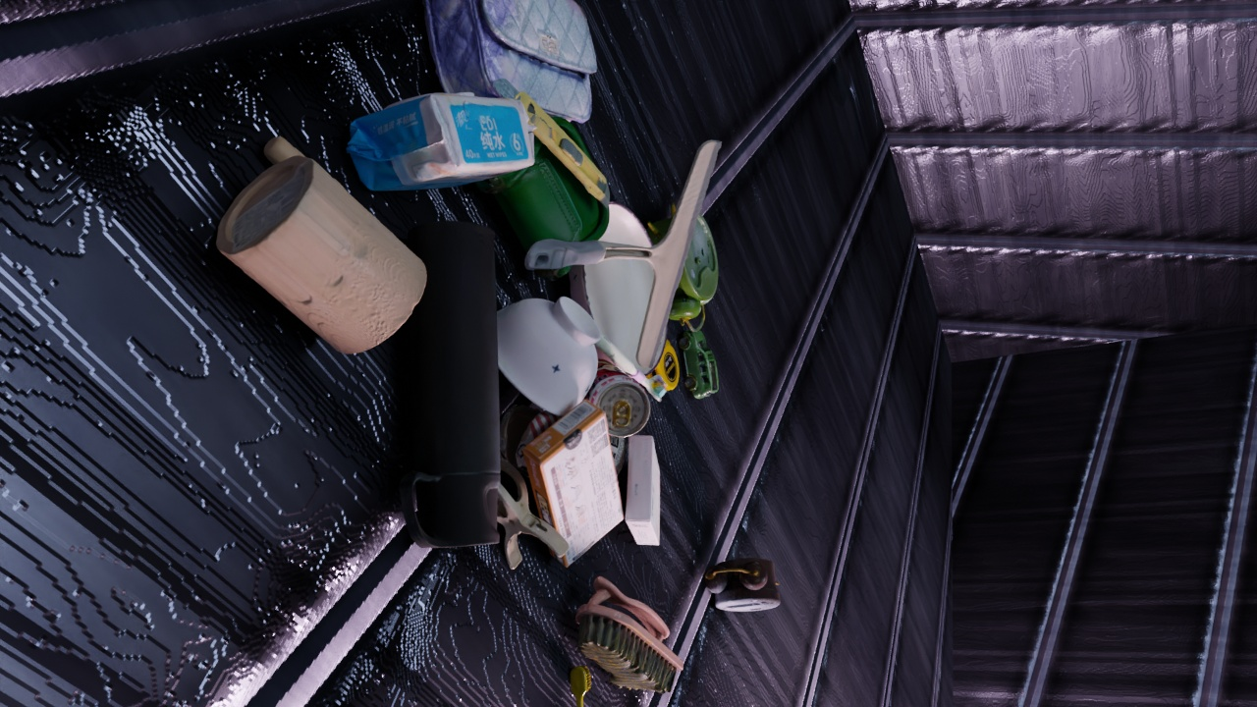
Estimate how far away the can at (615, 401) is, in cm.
84.6
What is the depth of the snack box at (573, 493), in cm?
79.2
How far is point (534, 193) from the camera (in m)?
0.81
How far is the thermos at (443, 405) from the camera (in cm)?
68.0
